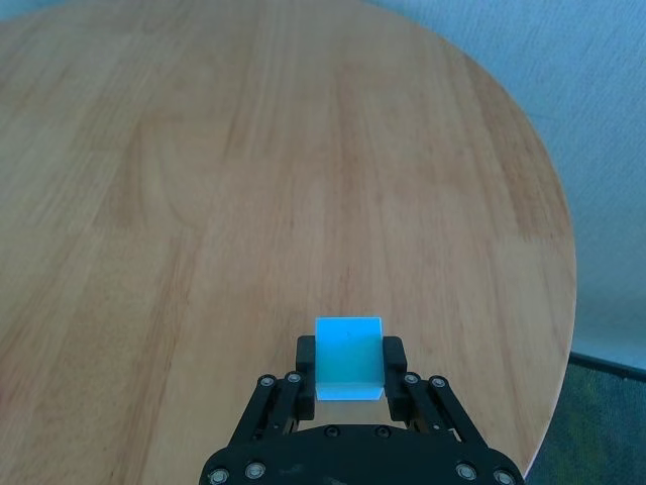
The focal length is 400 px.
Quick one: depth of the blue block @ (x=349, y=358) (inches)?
~6.5 inches
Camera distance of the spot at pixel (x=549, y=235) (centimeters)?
~24.1 centimeters
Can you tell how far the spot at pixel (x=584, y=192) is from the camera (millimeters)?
~552 millimeters
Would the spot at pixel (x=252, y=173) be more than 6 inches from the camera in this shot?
Yep
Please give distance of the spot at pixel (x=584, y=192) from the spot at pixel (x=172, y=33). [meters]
~0.557 meters
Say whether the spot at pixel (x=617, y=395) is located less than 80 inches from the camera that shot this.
Yep
